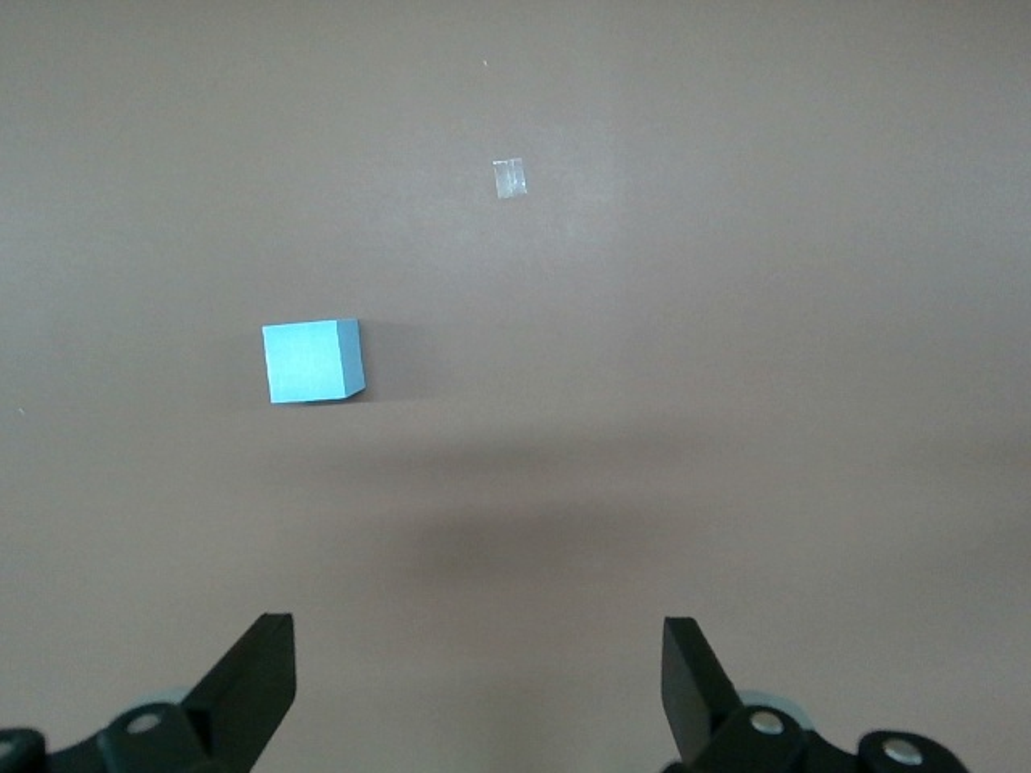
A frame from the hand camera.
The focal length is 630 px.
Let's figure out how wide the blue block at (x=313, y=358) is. 7.2 cm
